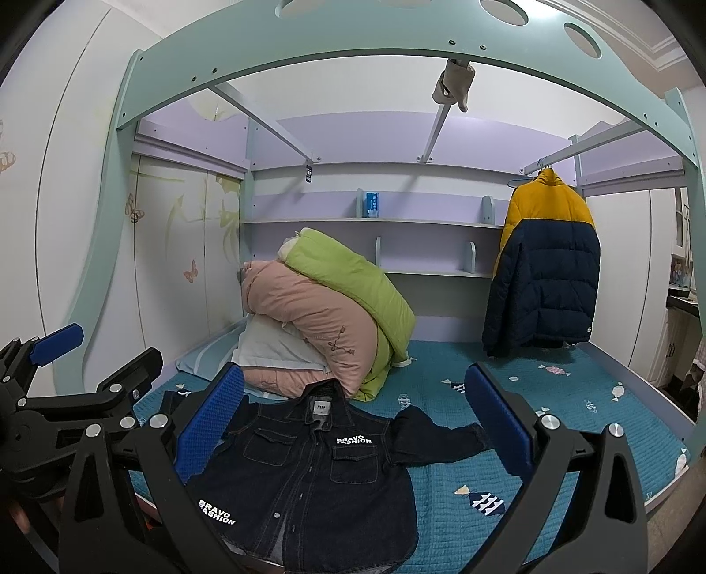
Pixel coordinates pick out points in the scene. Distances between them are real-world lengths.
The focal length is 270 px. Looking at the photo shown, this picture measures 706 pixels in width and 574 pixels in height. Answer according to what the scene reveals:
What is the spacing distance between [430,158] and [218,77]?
1025mm

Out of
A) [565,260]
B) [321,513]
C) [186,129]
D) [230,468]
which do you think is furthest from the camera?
[565,260]

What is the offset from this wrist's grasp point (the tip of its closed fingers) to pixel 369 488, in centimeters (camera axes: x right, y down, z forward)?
(3.5, 40.1, 35.0)

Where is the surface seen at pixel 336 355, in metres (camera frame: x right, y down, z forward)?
(-0.052, 0.202, 0.809)

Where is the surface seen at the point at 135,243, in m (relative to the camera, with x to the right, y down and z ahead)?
(-0.703, -0.148, 0.656)

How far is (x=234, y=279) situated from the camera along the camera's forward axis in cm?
129.3

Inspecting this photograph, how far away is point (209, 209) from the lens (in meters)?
1.031

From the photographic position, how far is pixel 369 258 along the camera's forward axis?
1267mm

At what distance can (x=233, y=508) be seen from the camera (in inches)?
14.74

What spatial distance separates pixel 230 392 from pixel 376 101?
1.453 metres

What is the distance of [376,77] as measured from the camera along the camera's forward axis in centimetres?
110.5

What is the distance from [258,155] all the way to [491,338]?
142.5cm

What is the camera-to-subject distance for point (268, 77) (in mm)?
1169

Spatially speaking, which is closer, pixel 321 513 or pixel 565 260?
pixel 321 513

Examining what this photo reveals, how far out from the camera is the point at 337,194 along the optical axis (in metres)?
1.264

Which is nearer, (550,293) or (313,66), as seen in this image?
(550,293)

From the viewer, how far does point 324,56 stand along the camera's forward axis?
14.51 inches

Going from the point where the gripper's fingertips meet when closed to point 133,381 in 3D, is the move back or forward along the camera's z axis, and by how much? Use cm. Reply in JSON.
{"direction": "back", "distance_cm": 3.8}

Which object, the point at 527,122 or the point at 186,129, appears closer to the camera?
the point at 186,129

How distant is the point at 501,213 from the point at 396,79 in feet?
2.883

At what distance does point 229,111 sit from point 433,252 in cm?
120.9

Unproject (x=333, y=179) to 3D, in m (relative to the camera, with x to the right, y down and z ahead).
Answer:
(-0.098, -0.545, 1.270)

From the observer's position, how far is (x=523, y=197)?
87.7 centimetres

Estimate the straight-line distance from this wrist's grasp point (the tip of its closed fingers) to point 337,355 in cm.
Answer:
70.0

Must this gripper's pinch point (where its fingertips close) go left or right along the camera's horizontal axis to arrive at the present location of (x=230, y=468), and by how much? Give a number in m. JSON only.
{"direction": "left", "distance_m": 0.287}

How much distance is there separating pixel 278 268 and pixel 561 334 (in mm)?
1186

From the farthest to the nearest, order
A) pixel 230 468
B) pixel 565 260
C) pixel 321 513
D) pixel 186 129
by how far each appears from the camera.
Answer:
pixel 565 260, pixel 186 129, pixel 230 468, pixel 321 513
